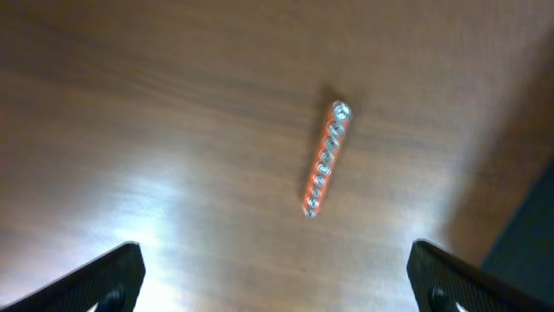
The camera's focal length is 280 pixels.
Along the camera's viewing axis, the point at (17, 181) is 361 mm out.
Along the camera's viewing axis, the point at (325, 204) is 310 mm out.
Along the camera's viewing axis, the point at (493, 189) is 279 mm out.
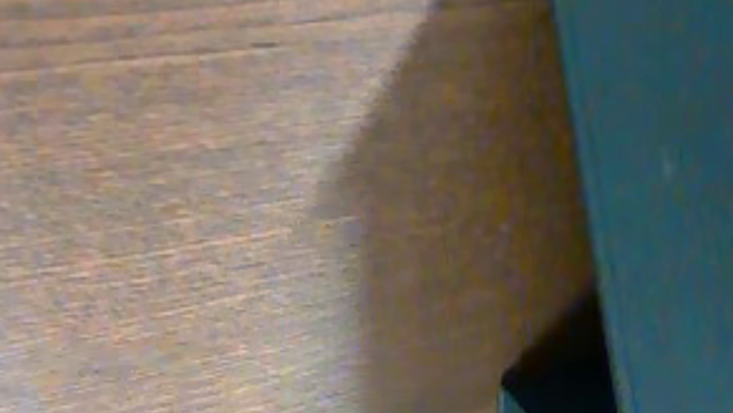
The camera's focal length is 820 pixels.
Along the camera's viewing axis, the point at (182, 33) is 216 mm out.
Along the camera's viewing axis, the point at (351, 182) is 242 mm out.
Along the camera's viewing axis, the point at (603, 159) is 212 mm out.
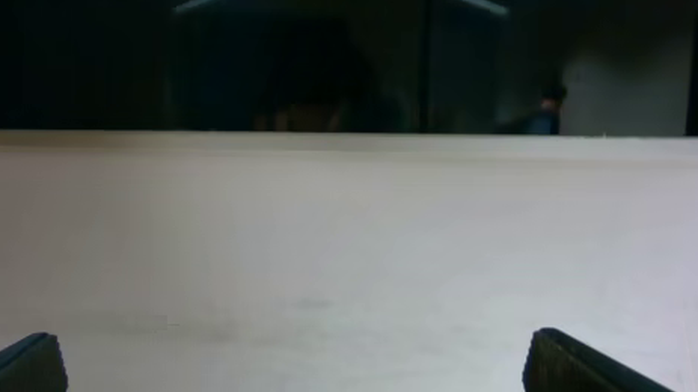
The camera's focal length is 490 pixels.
Along the camera's viewing axis, the point at (260, 323) is 641 mm out.
Along the camera's viewing axis, the point at (23, 324) is 633 mm out.
Along the camera's viewing axis, the point at (439, 33) is 653 mm out.
